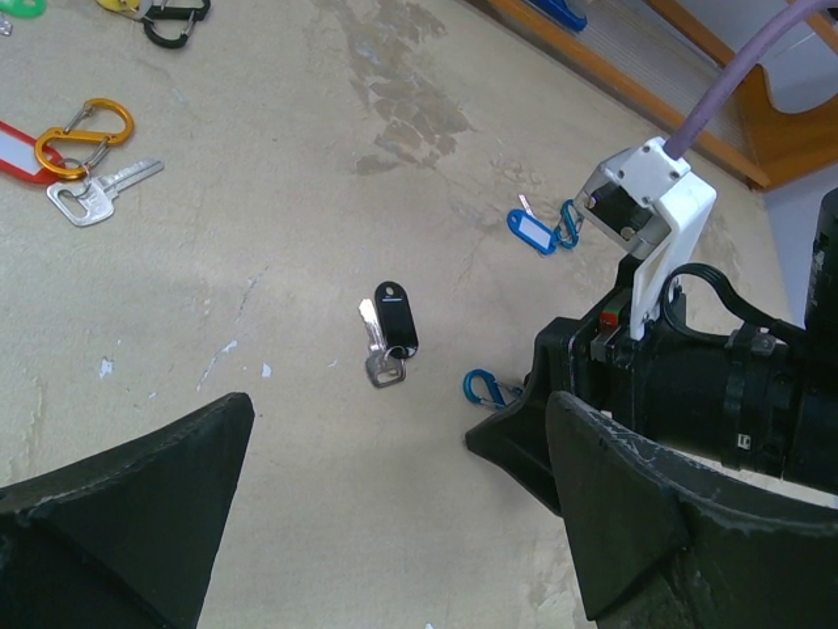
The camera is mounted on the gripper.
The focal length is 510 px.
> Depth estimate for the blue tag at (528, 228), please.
15.5 in
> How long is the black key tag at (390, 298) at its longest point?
1.9 in
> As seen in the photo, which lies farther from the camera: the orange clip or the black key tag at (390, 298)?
the black key tag
